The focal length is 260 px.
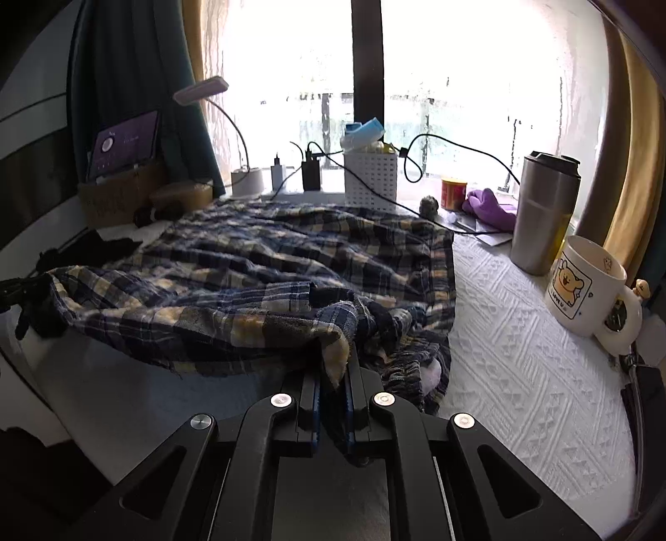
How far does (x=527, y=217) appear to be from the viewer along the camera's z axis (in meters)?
0.255

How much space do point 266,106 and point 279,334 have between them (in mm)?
647

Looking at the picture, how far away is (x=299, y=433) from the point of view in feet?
0.215

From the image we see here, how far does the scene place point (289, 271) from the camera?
26.3cm

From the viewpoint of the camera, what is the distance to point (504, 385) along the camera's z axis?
6.34 inches

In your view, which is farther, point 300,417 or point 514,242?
point 514,242

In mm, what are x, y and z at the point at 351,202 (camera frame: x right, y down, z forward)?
(39, -151, 454)

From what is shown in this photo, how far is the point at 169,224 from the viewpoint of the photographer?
46.6cm

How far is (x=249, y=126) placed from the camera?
0.556 metres

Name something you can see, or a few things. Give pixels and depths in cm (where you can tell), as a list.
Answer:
- white bear mug [583,287]
- pants [271,266]
- steel tumbler [541,212]: 23.1 cm
- white-covered table [520,354]: 18.2 cm
- white basket [371,175]: 41.4 cm

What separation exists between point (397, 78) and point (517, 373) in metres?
0.628

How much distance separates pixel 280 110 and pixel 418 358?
64.5 cm

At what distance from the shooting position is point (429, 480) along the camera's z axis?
1.72 inches

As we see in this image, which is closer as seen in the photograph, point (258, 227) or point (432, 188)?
point (258, 227)

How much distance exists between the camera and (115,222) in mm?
508

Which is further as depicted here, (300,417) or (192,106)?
(192,106)

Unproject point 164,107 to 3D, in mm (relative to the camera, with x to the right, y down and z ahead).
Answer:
(-434, -462, 443)

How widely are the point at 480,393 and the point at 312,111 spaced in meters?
0.646
